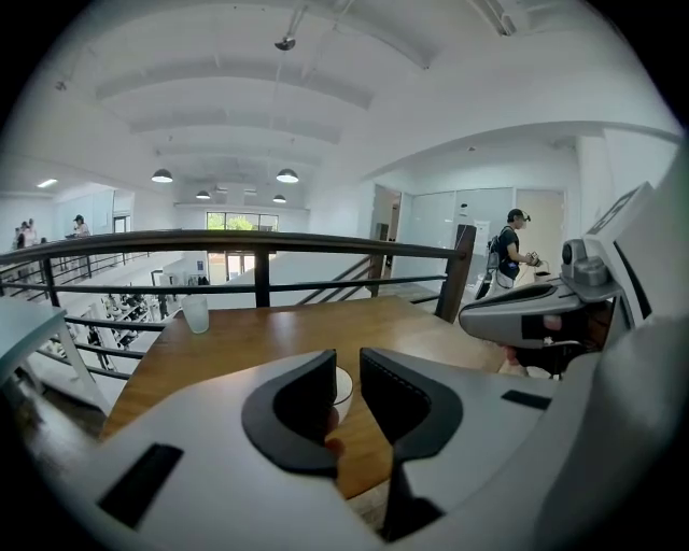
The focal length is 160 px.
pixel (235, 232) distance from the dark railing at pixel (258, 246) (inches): 4.0
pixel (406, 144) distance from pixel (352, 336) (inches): 95.8
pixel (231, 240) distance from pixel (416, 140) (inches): 91.0
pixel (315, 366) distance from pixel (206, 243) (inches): 25.8
